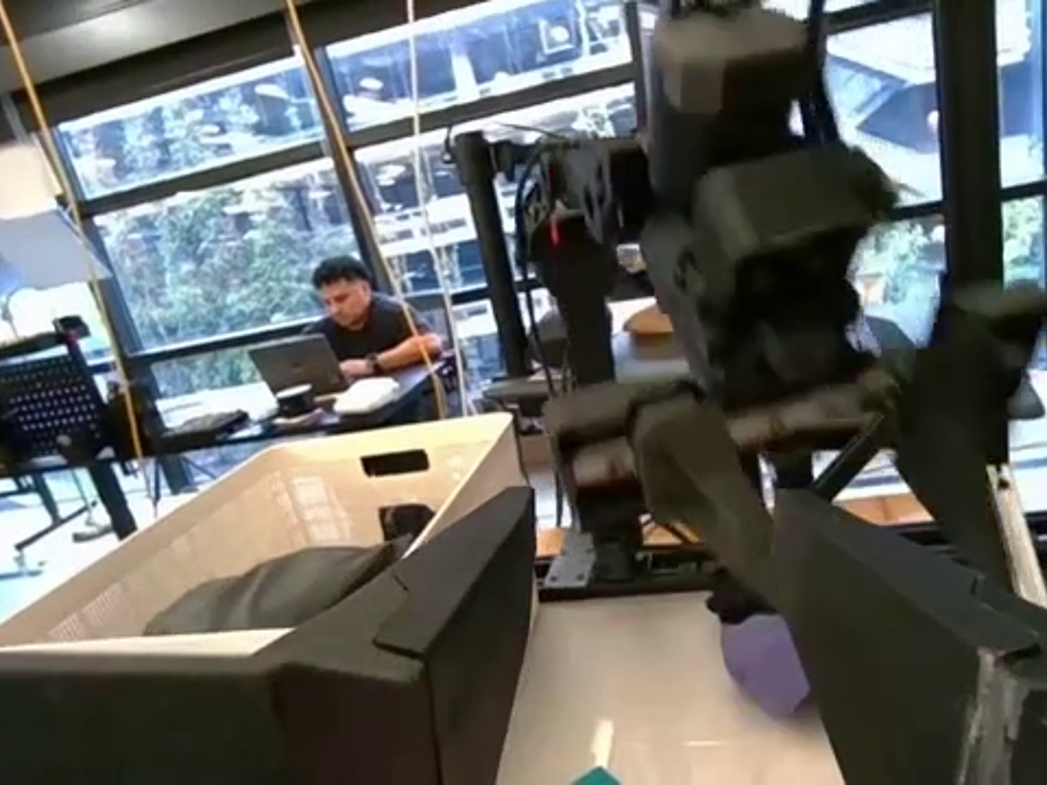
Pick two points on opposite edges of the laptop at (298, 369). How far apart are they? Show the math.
Physical size ~ 26.5 cm
Opposite edges: (262, 378), (336, 360)
Apparent size = sqrt((336 - 262)**2 + (378 - 360)**2) = 76 px
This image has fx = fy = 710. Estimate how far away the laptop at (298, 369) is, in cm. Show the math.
Depth = focal length * physical size / apparent size = 710 * 26.5 / 76 = 247.6 cm
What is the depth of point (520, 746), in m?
0.588
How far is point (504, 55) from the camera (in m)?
3.263
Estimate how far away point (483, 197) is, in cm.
108.4
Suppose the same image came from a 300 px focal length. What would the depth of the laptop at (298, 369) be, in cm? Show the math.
Depth = focal length * physical size / apparent size = 300 * 26.5 / 76 = 104.6 cm
